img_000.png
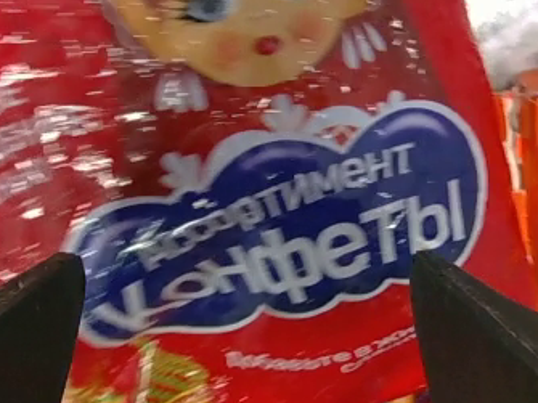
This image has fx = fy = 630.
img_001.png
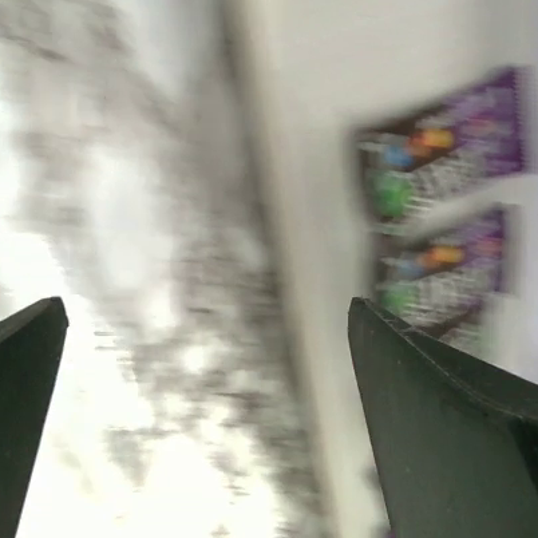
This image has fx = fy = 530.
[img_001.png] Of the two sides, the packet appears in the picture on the right.
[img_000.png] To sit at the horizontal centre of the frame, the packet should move right.
